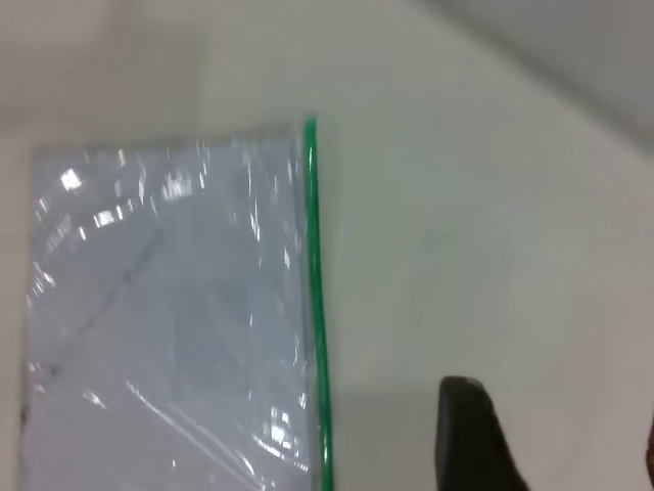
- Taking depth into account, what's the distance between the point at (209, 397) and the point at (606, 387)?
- About 12.4 inches.
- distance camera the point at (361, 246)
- 20.4 inches, roughly.
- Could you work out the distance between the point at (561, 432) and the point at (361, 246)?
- Around 8.4 inches, point to point.
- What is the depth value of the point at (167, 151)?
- Depth: 20.9 inches.
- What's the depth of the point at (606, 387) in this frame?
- The camera is 19.7 inches from the point at (606, 387).
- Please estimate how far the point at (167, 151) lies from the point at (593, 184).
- Roughly 14.4 inches in a straight line.
